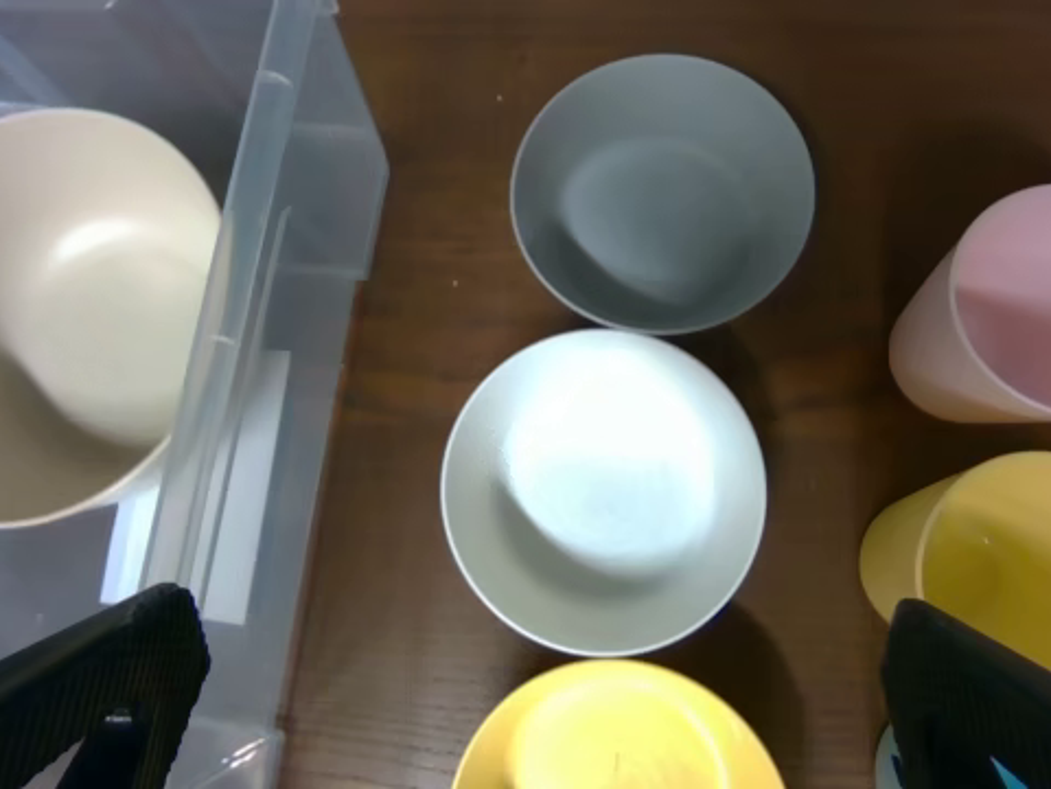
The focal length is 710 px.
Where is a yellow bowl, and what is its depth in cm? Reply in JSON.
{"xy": [609, 724], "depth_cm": 28.7}
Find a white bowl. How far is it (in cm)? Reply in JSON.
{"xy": [605, 474], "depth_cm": 30.4}
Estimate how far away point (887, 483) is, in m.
0.294
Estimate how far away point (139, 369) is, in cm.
31.0
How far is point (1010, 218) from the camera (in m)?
0.235
